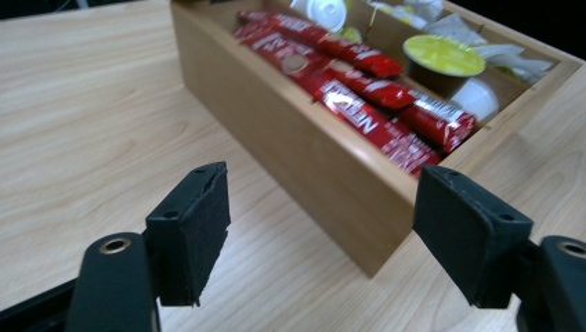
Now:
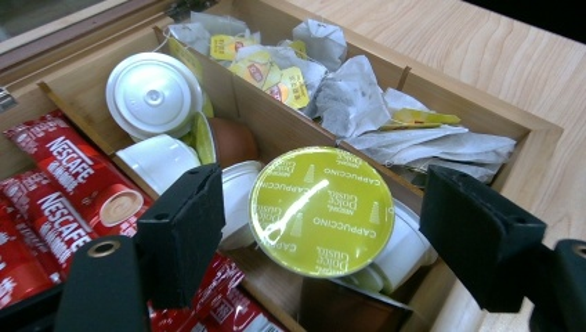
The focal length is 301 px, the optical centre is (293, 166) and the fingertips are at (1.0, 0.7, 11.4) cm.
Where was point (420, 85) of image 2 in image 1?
[490, 33]
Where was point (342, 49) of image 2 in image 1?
[438, 12]
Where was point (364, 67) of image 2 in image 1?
[456, 18]
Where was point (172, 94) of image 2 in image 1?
[339, 9]
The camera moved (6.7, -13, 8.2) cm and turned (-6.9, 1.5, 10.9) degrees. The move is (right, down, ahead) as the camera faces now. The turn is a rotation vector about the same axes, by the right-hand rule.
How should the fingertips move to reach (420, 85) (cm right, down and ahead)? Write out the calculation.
Same point in image 1: (490, 33)
Lens distortion: small
Corrected for the turn = (490, 33) rotated by (6.9, -1.5, -10.9) degrees = (459, -47)
Disparity in y = -47 - 85 = -132 px
Pixels from centre = -47 - 166 = -213 px
Depth = (focal length * move down - pixels from centre * move ahead) / disparity = (301 * (-13) - (-213) * 8.2) / (-132) = (-3913 - (-1746.6)) / (-132) = -2166.4 / (-132) = 16.4 cm
Right of the camera = (x - centre x) * depth / focal length = (420 - 293) * 16.4 / 301 = 6.9 cm
Down from the camera = (y - centre y) * depth / focal length = (85 - 166) * 16.4 / 301 = -4.4 cm
From the fingertips = (right, down, depth) - fingertips = (6.9, -4.4, 16.4) - (1.0, 0.7, 11.4) = (5.9, -5.1, 5.0) cm
Would closing now pinch that exact spot? no
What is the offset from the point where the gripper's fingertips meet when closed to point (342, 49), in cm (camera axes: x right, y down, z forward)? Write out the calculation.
Same point in image 1: (438, 12)
Lens distortion: small
Corrected for the turn = (438, 12) rotated by (6.9, -1.5, -10.9) degrees = (402, -61)
Disparity in y = -61 - 49 = -110 px
Pixels from centre = -61 - 166 = -227 px
Depth = (focal length * move down - pixels from centre * move ahead) / disparity = (301 * (-13) - (-227) * 8.2) / (-110) = (-3913 - (-1861.4)) / (-110) = -2051.6 / (-110) = 18.7 cm
Right of the camera = (x - centre x) * depth / focal length = (342 - 293) * 18.7 / 301 = 3.0 cm
Down from the camera = (y - centre y) * depth / focal length = (49 - 166) * 18.7 / 301 = -7.3 cm
From the fingertips = (right, down, depth) - fingertips = (3.0, -7.3, 18.7) - (1.0, 0.7, 11.4) = (2.0, -8.0, 7.3) cm
Would closing now pinch that exact spot? no
